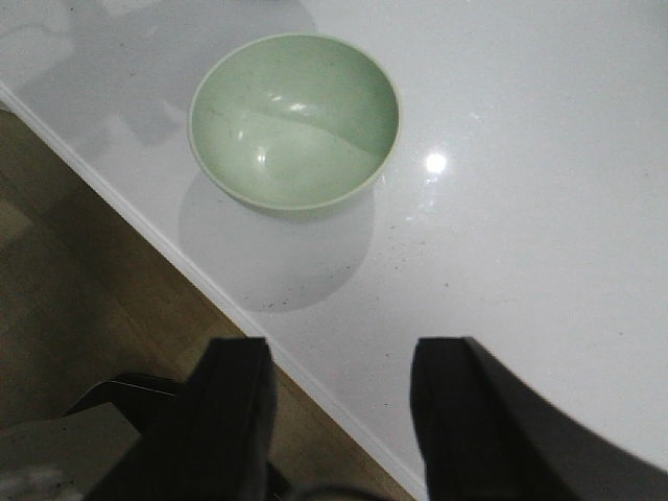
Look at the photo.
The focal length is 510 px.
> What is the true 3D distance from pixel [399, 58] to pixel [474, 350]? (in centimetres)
36.4
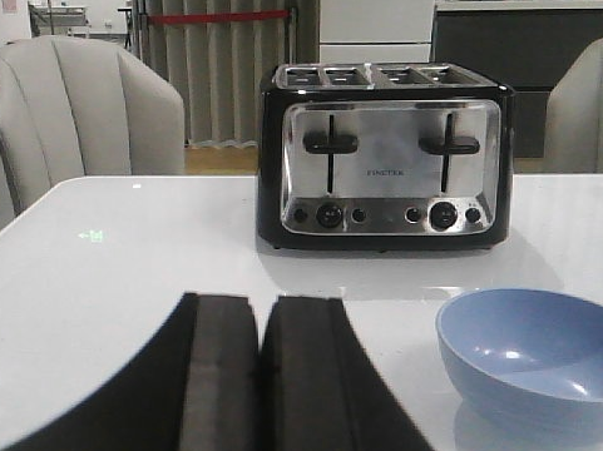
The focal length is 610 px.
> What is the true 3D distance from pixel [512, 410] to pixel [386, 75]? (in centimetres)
46.6
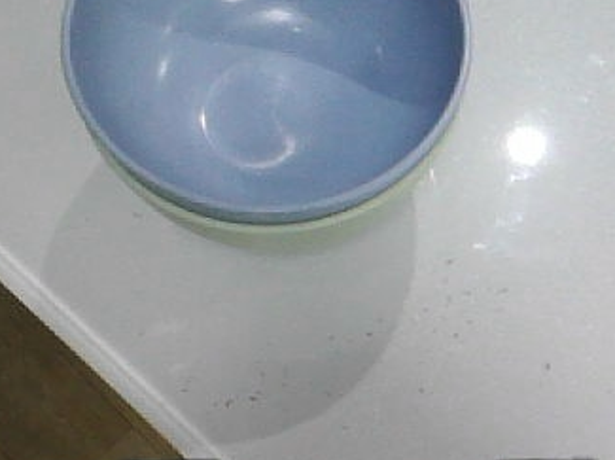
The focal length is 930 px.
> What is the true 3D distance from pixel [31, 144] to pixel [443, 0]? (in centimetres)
17.3
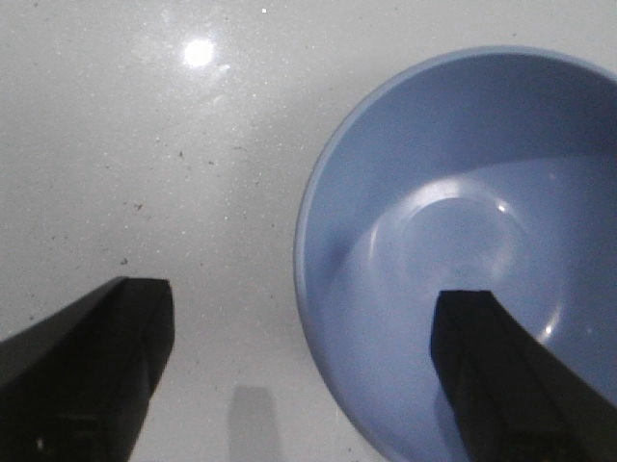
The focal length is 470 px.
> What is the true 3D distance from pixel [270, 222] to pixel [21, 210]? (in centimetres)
10.2
